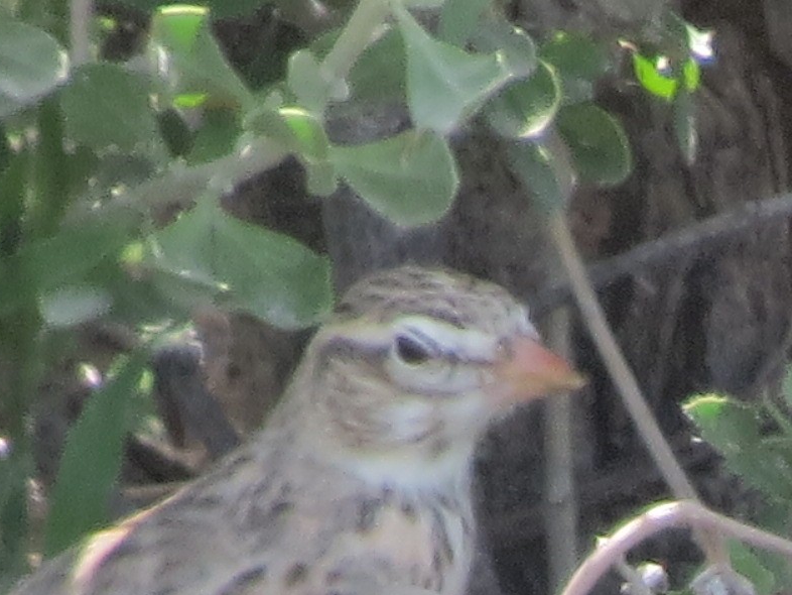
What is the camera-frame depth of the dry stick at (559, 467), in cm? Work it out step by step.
Edge pixels: (561, 305), (559, 592)
Physical size parallel to the image plane ≈ 3.4 cm
Apparent size = √((561 − 559)² + (592 − 305)²) = 287 px
Focal length ≈ 30150 px
Distance = focal length × physical size / apparent size = 30150 × 3.4 / 287 = 357.2 cm
